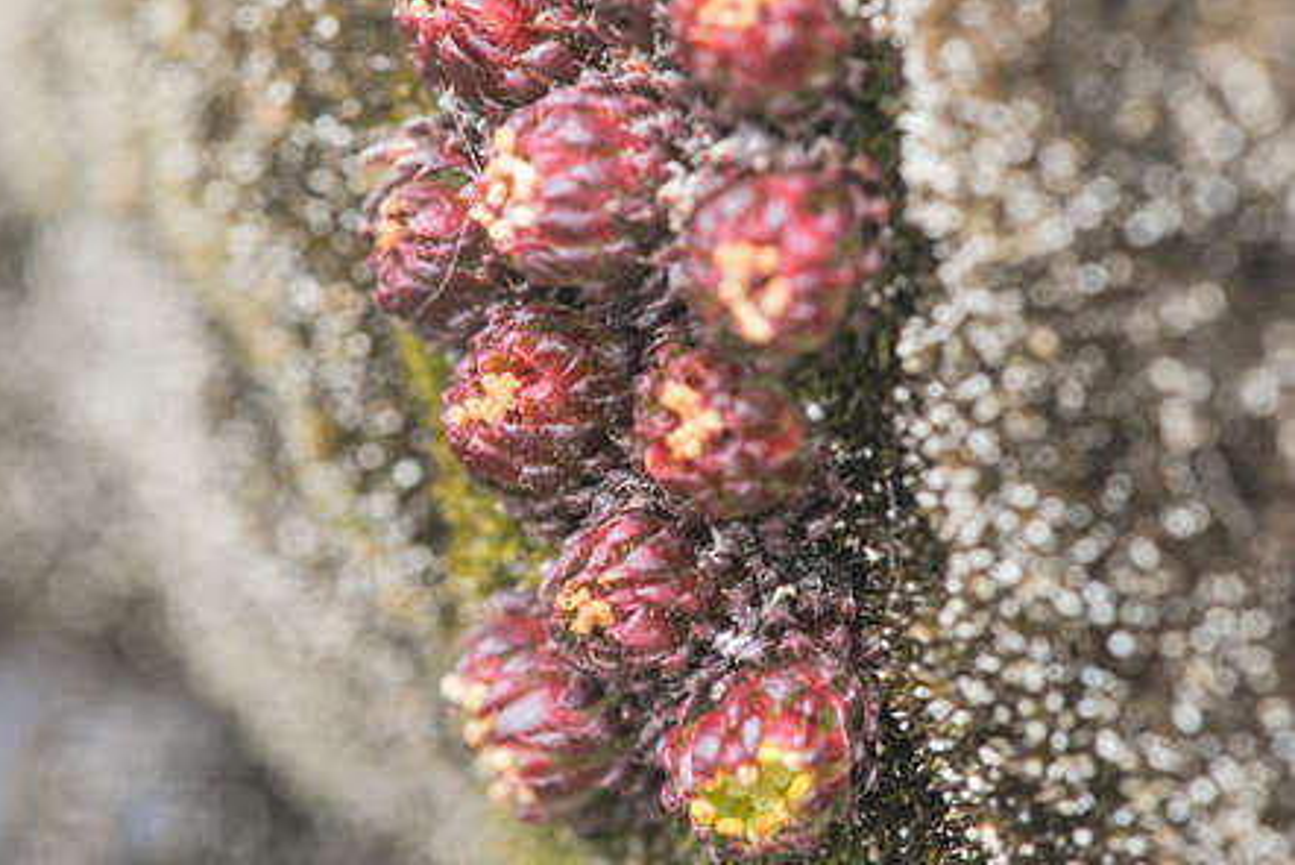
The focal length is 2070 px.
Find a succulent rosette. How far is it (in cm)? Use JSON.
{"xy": [534, 716], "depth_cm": 10.8}
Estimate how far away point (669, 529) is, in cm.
10.1
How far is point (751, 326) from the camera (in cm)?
9.3
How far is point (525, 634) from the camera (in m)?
0.110
